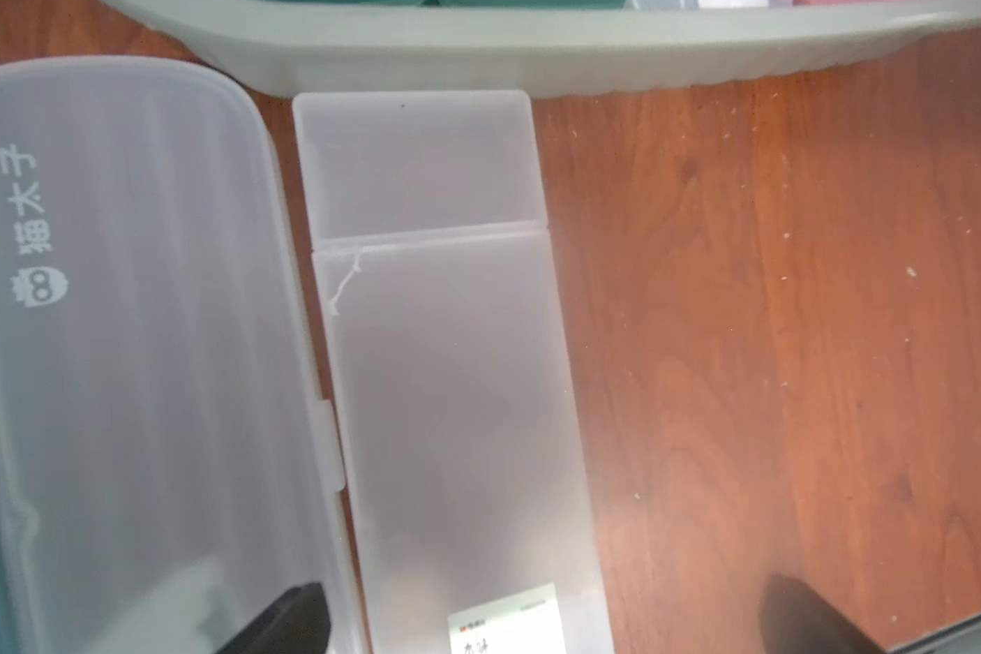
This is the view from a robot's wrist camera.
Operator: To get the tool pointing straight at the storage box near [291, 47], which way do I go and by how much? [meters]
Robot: Left: 0.053 m, up: 0.093 m.
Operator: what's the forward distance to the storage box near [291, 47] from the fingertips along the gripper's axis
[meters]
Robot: 0.049 m.
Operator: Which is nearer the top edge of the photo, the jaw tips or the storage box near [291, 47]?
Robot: The storage box near [291, 47].
